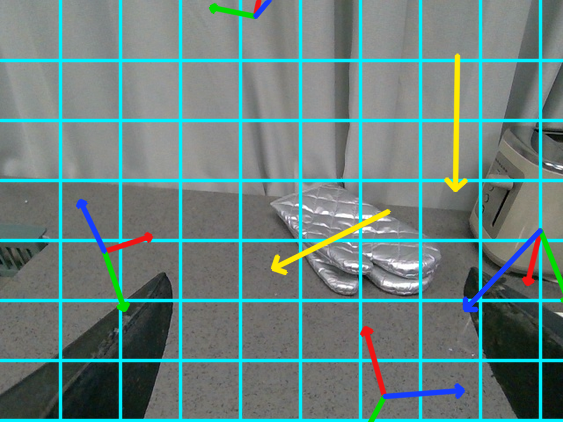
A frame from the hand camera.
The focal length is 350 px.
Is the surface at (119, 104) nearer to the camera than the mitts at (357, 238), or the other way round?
The mitts at (357, 238) is the nearer one.
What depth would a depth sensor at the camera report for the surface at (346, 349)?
Approximately 0.413 m.
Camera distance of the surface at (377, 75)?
Looks like 0.548 m.
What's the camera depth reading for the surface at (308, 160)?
It's about 0.655 m away.
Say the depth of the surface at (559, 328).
The depth is 0.072 m.
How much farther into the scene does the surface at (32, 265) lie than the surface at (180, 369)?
Around 0.135 m deeper.
